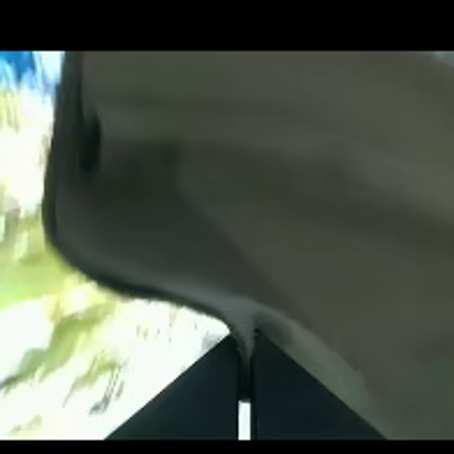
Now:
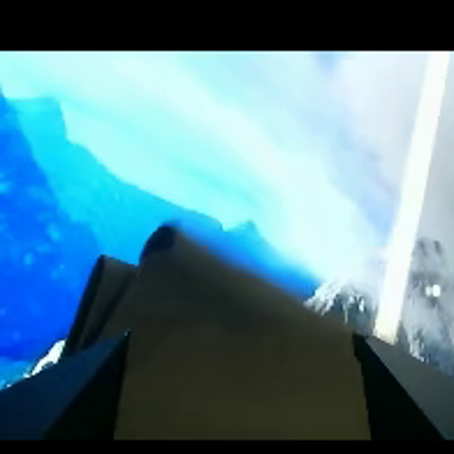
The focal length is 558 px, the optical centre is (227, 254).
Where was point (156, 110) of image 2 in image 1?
out of view
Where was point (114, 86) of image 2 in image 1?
out of view
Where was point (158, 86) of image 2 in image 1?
out of view
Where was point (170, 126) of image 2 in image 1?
out of view
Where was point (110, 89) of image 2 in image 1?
out of view
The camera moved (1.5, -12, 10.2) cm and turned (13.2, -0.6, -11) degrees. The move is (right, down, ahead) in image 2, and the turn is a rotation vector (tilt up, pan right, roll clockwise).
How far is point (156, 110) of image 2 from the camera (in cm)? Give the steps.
Match in image 1: out of view, so can't triangulate
Estimated depth ≈ 26.3 cm
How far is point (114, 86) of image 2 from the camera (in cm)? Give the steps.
Match in image 1: out of view, so can't triangulate
Estimated depth ≈ 25.4 cm
